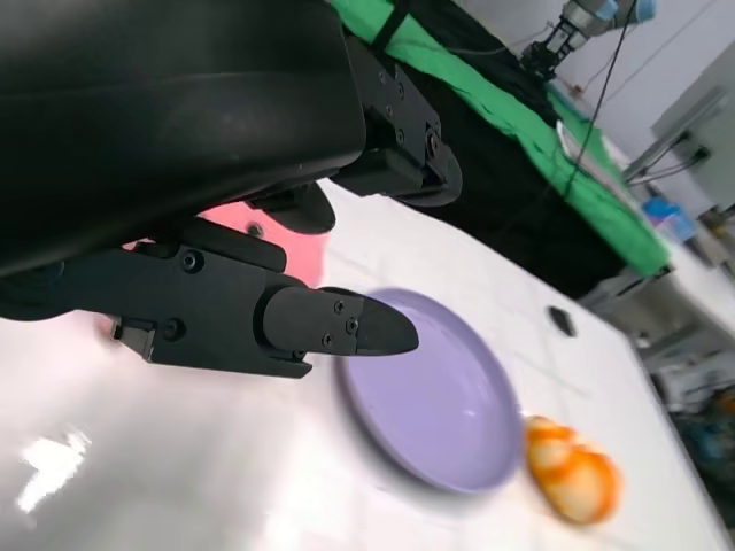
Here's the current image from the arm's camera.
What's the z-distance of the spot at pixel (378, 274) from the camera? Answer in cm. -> 51.1 centimetres
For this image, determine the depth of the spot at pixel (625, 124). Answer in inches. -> 83.5 inches
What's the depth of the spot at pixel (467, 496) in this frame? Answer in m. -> 0.378 metres
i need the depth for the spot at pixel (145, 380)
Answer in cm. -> 28.5 centimetres
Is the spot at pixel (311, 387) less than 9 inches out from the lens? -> no
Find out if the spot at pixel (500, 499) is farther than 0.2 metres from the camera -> yes
